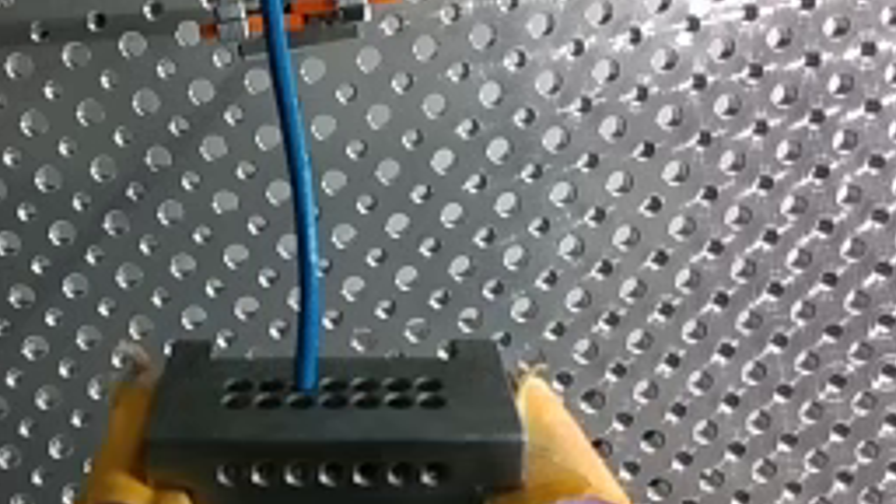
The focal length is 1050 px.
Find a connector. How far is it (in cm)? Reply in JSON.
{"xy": [330, 414], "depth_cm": 11.9}
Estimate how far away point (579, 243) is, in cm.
38.5
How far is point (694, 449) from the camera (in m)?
0.40
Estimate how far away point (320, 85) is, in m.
0.37
